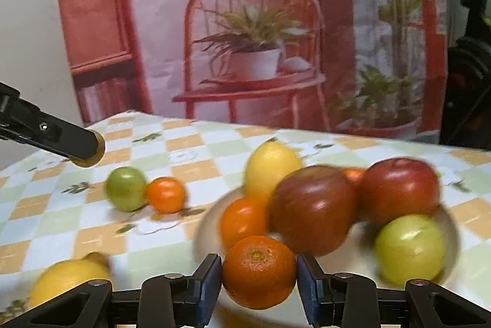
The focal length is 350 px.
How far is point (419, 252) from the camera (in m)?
0.187
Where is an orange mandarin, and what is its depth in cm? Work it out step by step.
Location: (259, 271)
Opposite edges: (258, 310), (260, 235)
Size in pixels = √((260 - 258)² + (310 - 235)²) = 75 px
True size ≈ 3.1 cm
Depth = focal length · true size / size in pixels = 350 · 3.1 / 75 = 14.5 cm
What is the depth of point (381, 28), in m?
0.987
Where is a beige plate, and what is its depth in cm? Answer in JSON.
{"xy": [450, 225], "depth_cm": 22.1}
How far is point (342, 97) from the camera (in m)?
1.059
